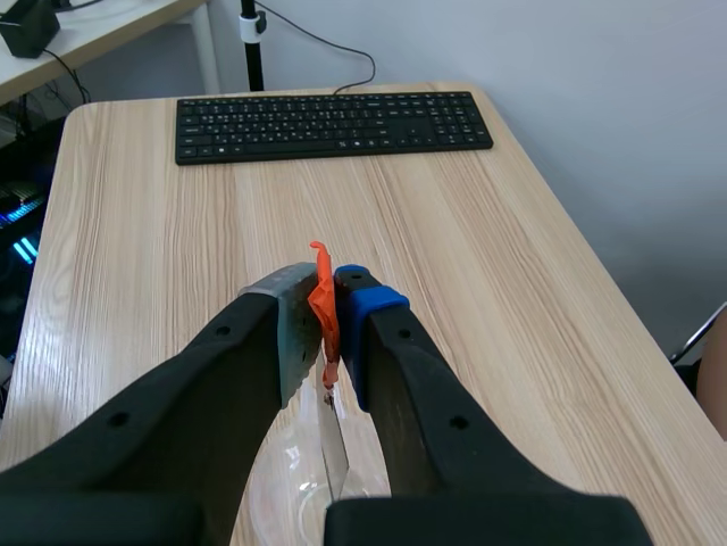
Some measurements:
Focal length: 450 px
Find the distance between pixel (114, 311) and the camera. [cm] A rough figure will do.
41 cm

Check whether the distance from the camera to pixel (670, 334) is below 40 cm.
Nope

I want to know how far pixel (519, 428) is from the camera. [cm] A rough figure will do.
39 cm

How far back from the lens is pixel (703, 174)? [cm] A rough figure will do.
65 cm

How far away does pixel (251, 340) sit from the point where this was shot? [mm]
89 mm

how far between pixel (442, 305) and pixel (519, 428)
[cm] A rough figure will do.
14 cm

